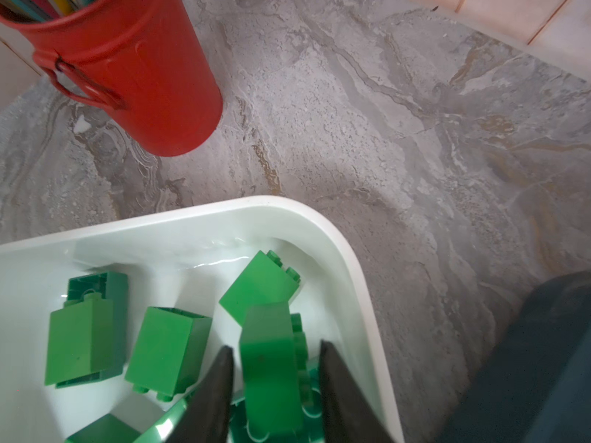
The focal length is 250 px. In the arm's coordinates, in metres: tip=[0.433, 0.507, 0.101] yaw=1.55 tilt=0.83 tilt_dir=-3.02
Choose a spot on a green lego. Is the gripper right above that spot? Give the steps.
Green lego: at (268, 356)
Going straight down, the gripper lands at: (270, 358)
Gap right in the image ≈ 0.001 m
Gap up in the image ≈ 0.003 m
Image right, in the arm's axes = (cos(yaw), sin(yaw)) = (cos(1.55), sin(1.55)) = (0.021, 1.000)
Image up, in the arm's axes = (-sin(yaw), cos(yaw)) = (-1.000, 0.021)
Move = gap right × image right + gap up × image up = 0.001 × (0.021, 1.000) + 0.003 × (-1.000, 0.021) = (-0.003, 0.001) m
New position = tip + move = (0.433, 0.507) + (-0.003, 0.001) = (0.430, 0.508) m
Distance to move = √((-0.003)² + 0.001²) = 0.003 m
Lined up (within 0.02 m)? 0.003 < 0.02, so yes
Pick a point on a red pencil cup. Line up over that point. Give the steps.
Red pencil cup: at (134, 76)
Going straight down, the gripper lands at: (270, 358)
Gap right in the image ≈ -0.085 m
Gap up in the image ≈ 0.144 m
Image right, in the arm's axes = (cos(yaw), sin(yaw)) = (cos(1.55), sin(1.55)) = (0.021, 1.000)
Image up, in the arm's axes = (-sin(yaw), cos(yaw)) = (-1.000, 0.021)
Move = gap right × image right + gap up × image up = -0.085 × (0.021, 1.000) + 0.144 × (-1.000, 0.021) = (-0.146, -0.082) m
New position = tip + move = (0.433, 0.507) + (-0.146, -0.082) = (0.287, 0.425) m
Distance to move = √((-0.146)² + (-0.082)²) = 0.167 m
Lined up to begin with (within 0.02 m)? 0.167 ≥ 0.02, so no
